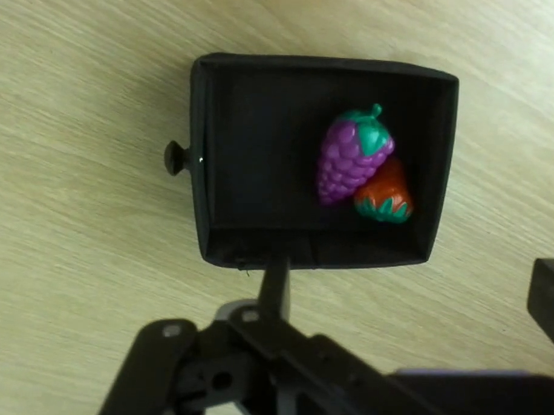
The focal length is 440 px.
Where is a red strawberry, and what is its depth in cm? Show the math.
Location: (386, 186)
Endpoints: (370, 178), (409, 215)
Apparent size = √((409 − 370)² + (215 − 178)²) = 54 px
Physical size ≈ 4.0 cm
Distance from the camera = focal length × physical size ÷ apparent size = 440 × 4.0 ÷ 54 = 32.6 cm
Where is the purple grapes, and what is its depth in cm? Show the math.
Location: (347, 160)
Endpoints: (317, 166), (392, 137)
Apparent size = √((392 − 317)² + (166 − 137)²) = 80 px
Physical size ≈ 5.7 cm
Distance from the camera = focal length × physical size ÷ apparent size = 440 × 5.7 ÷ 80 = 31.4 cm
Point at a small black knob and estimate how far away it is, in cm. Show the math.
Location: (174, 159)
Endpoints: (176, 141), (176, 175)
Apparent size = 175 − 141 = 34 px
Physical size ≈ 2.3 cm
Distance from the camera = focal length × physical size ÷ apparent size = 440 × 2.3 ÷ 34 = 29.8 cm
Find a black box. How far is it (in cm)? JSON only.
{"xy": [263, 144], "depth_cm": 33.8}
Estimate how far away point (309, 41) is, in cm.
31.8
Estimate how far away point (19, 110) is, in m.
0.31
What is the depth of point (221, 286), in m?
0.39
